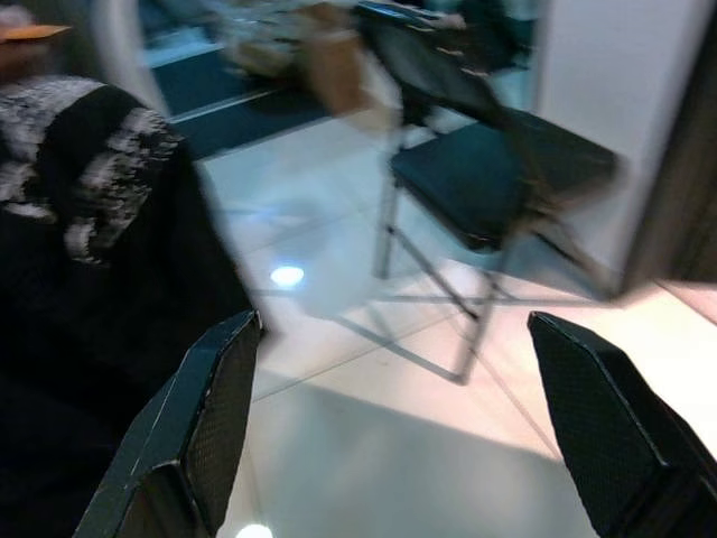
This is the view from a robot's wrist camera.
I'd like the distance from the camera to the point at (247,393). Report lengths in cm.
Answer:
9.4 centimeters
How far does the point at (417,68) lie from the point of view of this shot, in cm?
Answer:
80.2 centimeters
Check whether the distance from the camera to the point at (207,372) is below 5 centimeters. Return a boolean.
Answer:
False
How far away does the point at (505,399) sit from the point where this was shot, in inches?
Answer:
37.5 inches
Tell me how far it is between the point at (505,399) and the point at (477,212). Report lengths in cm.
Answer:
41.4 centimeters
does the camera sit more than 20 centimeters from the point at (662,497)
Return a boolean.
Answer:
False
